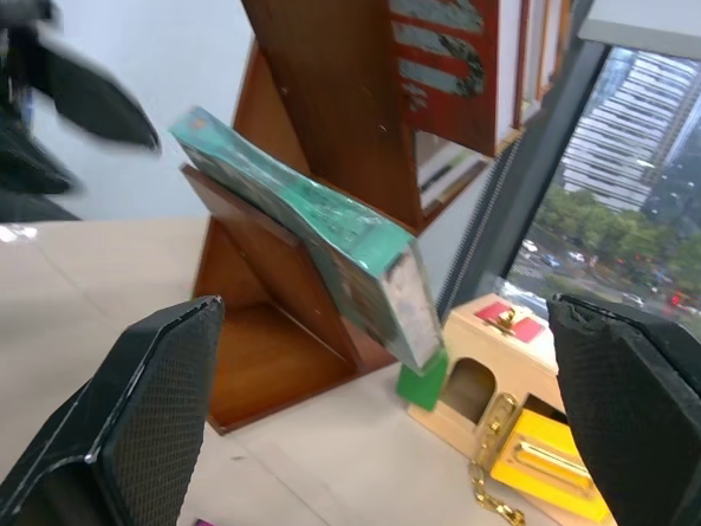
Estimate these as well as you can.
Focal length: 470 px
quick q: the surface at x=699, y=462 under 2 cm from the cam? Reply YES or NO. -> NO
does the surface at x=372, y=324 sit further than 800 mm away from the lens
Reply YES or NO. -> NO
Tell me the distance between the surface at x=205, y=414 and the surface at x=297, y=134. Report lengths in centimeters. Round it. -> ~43 cm
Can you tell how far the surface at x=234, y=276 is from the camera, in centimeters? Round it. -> ~51 cm
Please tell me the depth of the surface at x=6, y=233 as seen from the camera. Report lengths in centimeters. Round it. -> ~56 cm
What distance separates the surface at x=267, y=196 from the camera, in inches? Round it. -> ~13 in
